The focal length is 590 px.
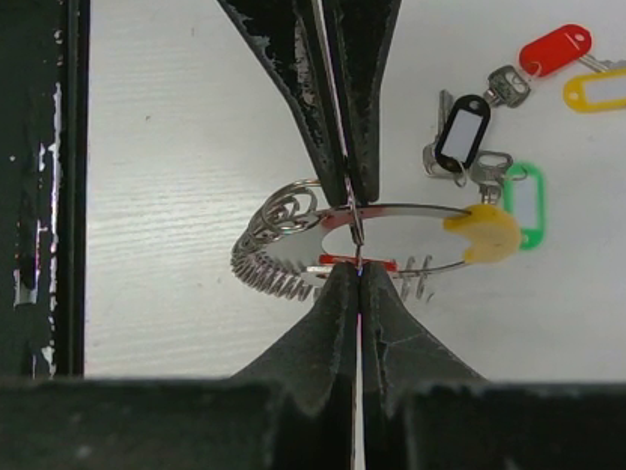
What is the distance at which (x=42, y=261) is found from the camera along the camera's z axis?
0.316 m

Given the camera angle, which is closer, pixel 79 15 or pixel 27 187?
pixel 27 187

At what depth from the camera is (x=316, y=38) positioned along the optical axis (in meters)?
0.113

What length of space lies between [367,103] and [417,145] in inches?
8.09

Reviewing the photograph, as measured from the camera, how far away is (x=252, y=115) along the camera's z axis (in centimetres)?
32.9

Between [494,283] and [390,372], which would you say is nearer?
[390,372]

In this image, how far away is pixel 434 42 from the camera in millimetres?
333

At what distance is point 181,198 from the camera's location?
322mm

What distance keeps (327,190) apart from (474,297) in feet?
0.598

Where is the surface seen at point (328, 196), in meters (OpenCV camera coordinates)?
(0.004, -0.010, 0.147)

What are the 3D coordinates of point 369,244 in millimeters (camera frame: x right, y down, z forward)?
(30, 5, 311)

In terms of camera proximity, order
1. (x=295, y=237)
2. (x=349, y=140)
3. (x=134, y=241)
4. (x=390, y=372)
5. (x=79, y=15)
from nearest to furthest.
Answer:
(x=390, y=372), (x=349, y=140), (x=295, y=237), (x=134, y=241), (x=79, y=15)

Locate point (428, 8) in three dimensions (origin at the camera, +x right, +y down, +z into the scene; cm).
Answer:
(6.8, -13.5, 33.8)

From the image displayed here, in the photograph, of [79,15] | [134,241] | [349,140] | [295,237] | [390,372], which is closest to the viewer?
[390,372]

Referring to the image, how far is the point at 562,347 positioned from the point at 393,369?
0.806ft

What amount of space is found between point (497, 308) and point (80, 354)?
21.2cm

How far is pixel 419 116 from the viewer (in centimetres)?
32.4

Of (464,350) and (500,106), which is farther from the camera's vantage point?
(500,106)

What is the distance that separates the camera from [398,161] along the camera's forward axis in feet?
1.047

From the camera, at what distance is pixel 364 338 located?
0.097 metres

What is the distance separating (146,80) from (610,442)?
33.9cm

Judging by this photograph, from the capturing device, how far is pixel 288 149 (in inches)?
12.76

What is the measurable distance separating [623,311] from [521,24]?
174mm
